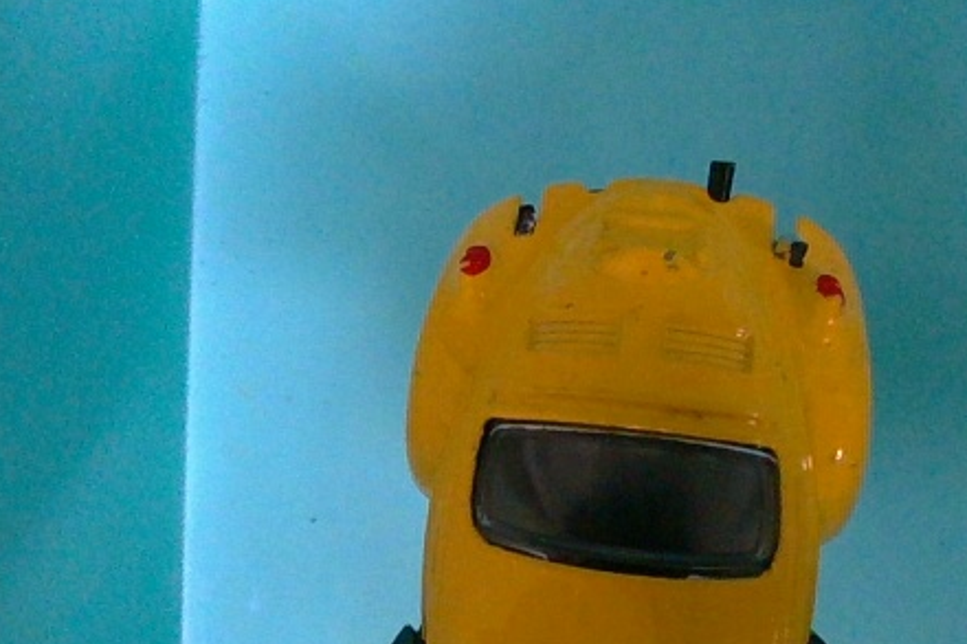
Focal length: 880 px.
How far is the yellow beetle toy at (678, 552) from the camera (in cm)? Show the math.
Actual size ≈ 3.5 cm
Edges: (425, 552), (818, 552)
Size in pixels = 818 - 425 = 393 px
Distance from the camera = focal length · actual size / size in pixels = 880 · 3.5 / 393 = 7.8 cm
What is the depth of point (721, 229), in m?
0.08
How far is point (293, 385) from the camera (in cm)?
17.0
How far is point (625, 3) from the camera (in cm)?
16.0
